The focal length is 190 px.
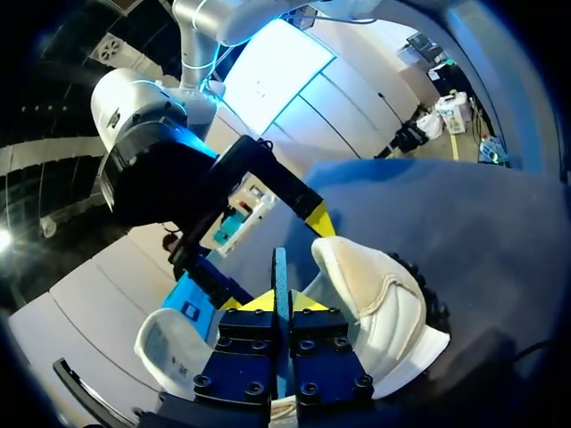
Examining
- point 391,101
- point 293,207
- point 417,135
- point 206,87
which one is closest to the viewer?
point 293,207

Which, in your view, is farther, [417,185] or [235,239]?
[235,239]

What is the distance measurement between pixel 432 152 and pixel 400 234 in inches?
72.03

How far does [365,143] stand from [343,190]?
6.404 ft

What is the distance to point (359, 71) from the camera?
5.510 feet

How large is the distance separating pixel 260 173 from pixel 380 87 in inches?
104.45

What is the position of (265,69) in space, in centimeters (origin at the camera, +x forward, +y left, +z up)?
(120.7, 15.5, 124.8)

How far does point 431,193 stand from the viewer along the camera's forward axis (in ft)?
0.64

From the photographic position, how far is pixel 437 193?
0.18m

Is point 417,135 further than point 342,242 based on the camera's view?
Yes

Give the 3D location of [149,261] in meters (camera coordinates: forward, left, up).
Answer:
(2.108, 1.885, -0.605)

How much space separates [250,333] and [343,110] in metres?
2.31

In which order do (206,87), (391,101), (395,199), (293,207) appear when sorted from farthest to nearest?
(391,101)
(206,87)
(395,199)
(293,207)

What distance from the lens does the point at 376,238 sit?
0.24 meters

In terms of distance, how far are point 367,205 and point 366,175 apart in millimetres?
119

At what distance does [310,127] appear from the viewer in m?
1.94

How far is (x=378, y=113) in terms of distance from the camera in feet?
5.94

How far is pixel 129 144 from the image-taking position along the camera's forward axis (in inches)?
2.81

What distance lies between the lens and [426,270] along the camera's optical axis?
141mm

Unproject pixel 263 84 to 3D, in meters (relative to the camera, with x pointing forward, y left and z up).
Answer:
(1.321, 0.175, 1.158)

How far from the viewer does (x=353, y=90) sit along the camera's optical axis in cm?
172.4

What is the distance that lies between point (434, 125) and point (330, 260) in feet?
7.36

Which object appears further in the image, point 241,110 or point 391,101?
point 391,101
